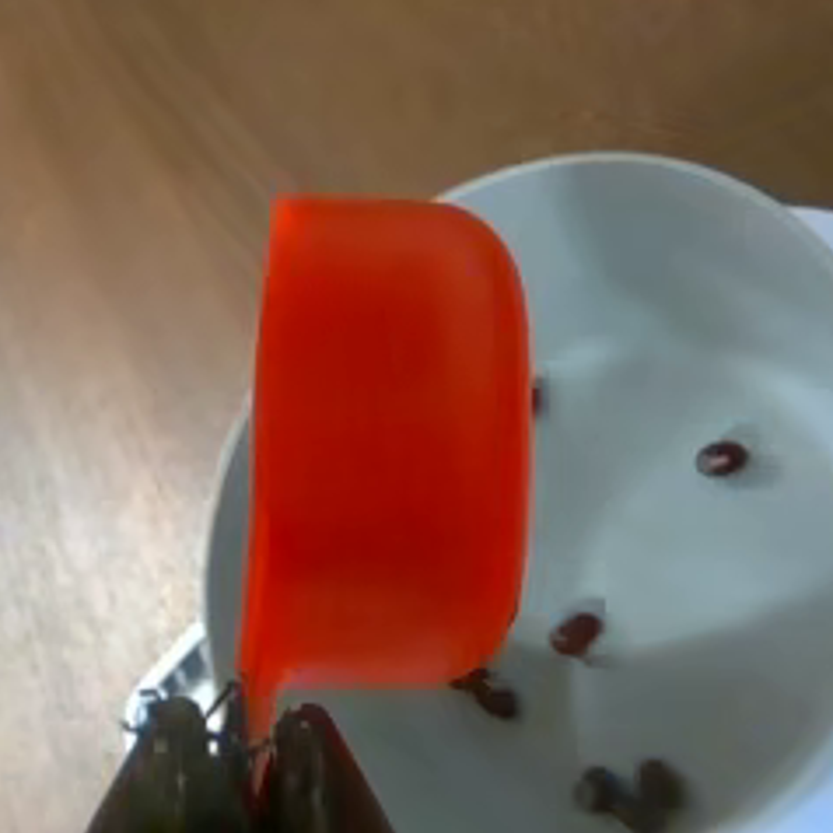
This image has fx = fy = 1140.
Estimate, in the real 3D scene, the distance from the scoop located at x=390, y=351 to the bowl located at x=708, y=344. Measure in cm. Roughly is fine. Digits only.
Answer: 13
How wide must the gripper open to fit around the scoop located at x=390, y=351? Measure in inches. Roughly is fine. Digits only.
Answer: 1
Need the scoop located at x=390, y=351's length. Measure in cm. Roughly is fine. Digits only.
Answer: 4
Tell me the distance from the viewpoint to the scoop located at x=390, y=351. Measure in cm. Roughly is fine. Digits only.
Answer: 10
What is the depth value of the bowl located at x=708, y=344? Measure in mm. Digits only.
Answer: 203
